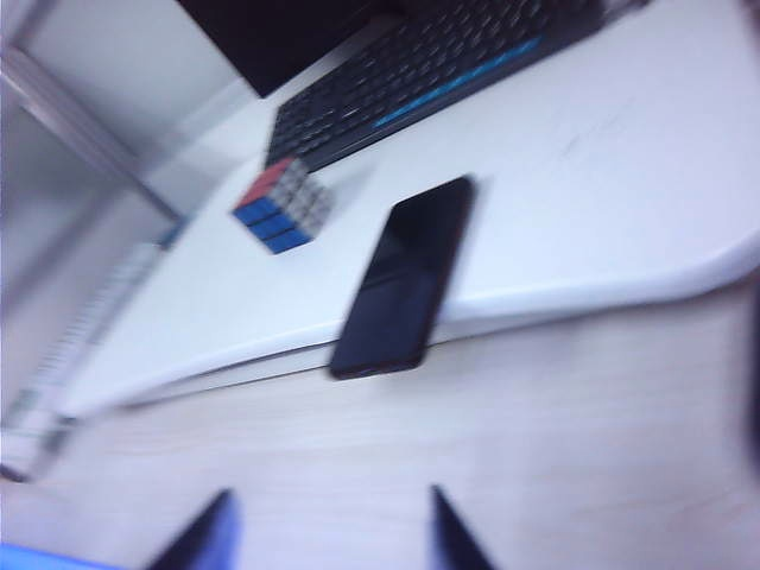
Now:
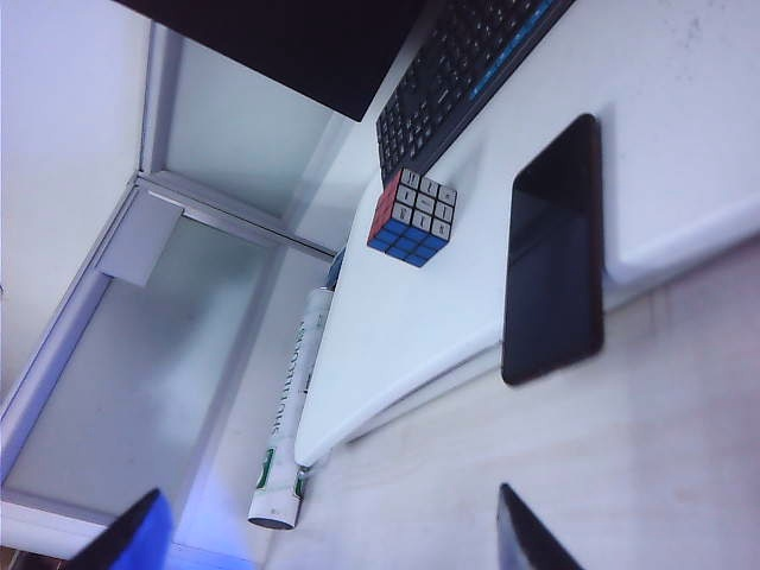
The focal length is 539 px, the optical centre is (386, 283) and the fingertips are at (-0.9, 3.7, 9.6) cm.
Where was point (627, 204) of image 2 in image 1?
[478, 257]
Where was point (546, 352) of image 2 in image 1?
[370, 359]
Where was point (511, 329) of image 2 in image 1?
[348, 330]
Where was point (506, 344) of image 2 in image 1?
[339, 344]
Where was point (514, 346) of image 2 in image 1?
[346, 345]
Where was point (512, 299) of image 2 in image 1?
[354, 313]
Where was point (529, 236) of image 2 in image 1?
[386, 268]
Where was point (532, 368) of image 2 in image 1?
[356, 368]
